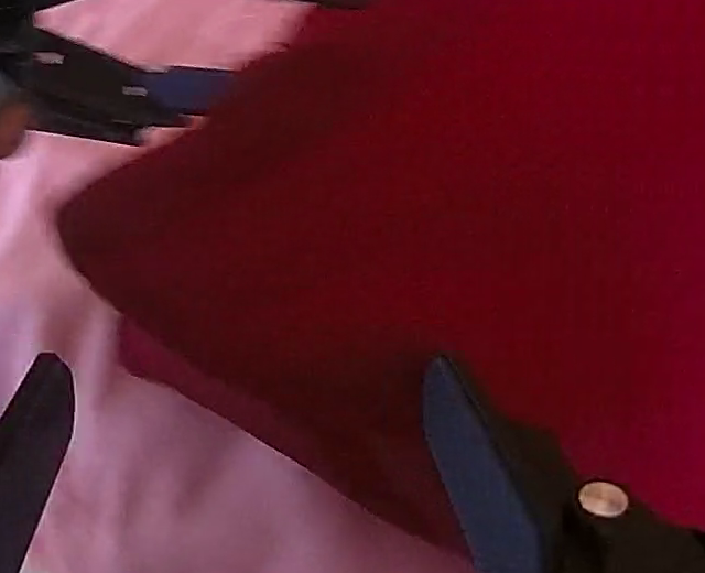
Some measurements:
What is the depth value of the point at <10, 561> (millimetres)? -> 80 millimetres.
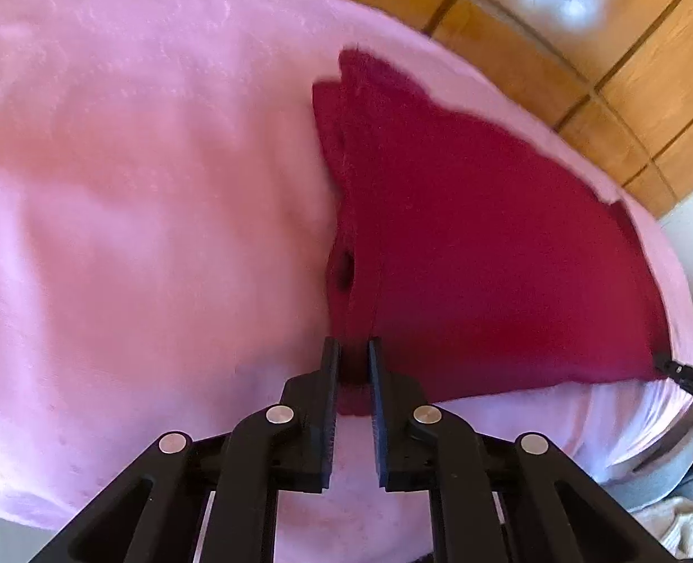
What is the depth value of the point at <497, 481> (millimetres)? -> 64 millimetres.
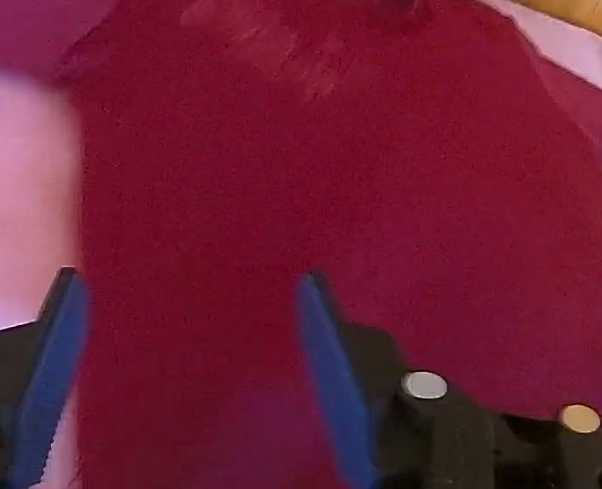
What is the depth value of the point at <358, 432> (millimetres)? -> 82 millimetres.
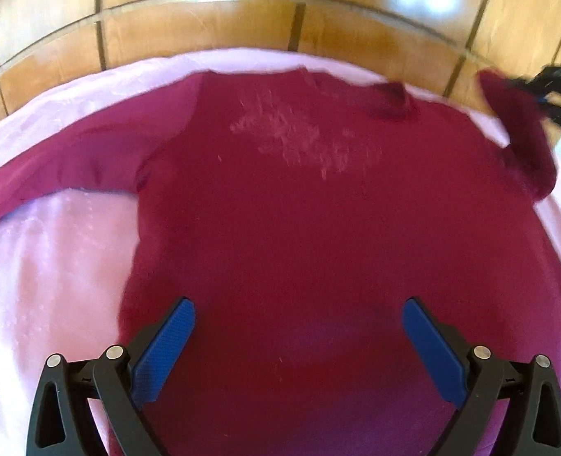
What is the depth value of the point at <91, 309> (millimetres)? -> 108 millimetres.
